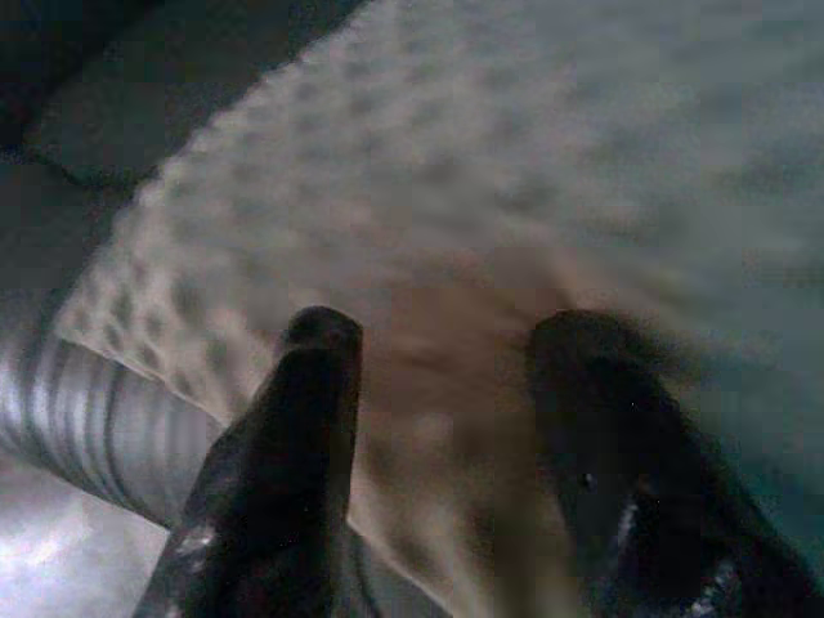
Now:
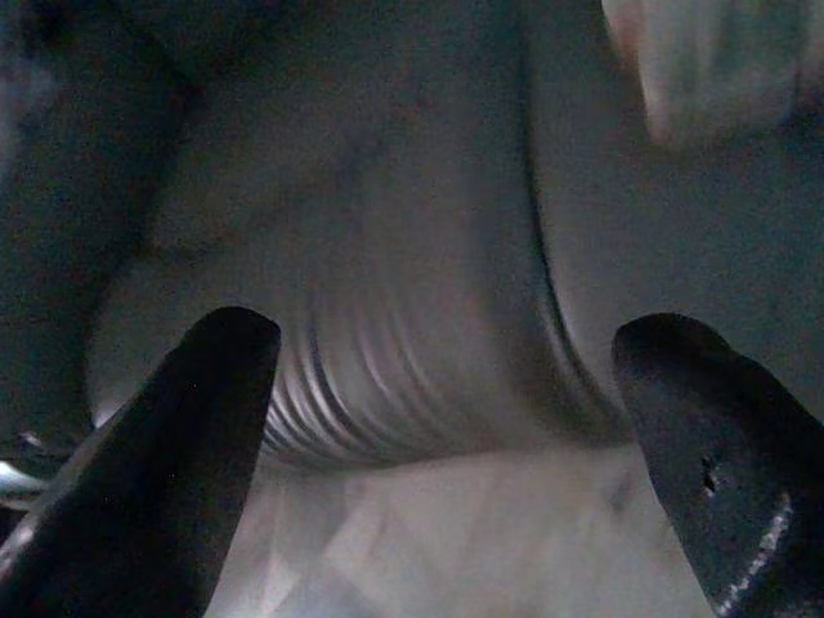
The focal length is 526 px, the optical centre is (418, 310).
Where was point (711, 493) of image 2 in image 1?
on the gripper
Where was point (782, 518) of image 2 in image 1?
on the gripper
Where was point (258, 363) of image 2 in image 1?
on the gripper
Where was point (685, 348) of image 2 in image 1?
on the gripper
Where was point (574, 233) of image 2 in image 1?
hidden
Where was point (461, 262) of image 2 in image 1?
hidden
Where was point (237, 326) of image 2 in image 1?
on the gripper
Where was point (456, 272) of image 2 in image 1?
hidden
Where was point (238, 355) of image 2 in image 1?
on the gripper
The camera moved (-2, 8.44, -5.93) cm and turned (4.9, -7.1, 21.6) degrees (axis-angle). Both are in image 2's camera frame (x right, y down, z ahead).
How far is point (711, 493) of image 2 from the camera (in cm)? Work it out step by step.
Same point in image 1: it moves with the camera, so can't triangulate
Depth ≈ 7.0 cm
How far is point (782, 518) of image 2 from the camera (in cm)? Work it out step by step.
Same point in image 1: it moves with the camera, so can't triangulate
Depth ≈ 5.8 cm
